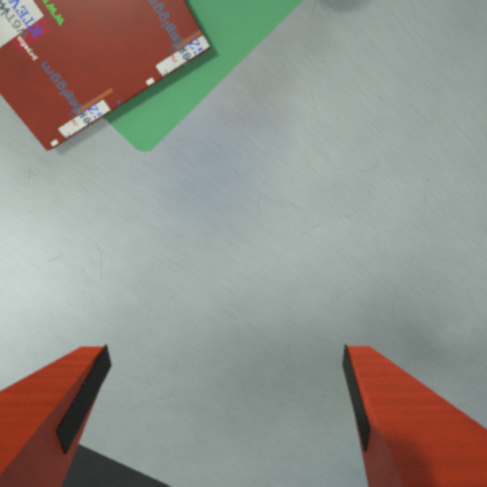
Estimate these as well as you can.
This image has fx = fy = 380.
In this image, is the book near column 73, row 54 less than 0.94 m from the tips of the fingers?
yep
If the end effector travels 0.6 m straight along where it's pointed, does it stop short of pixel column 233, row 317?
nope
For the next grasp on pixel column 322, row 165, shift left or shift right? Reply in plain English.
That's right.
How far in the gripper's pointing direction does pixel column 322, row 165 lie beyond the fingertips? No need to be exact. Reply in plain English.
Looks like 0.36 m.
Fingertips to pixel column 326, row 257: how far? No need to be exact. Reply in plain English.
Roughly 0.40 m.
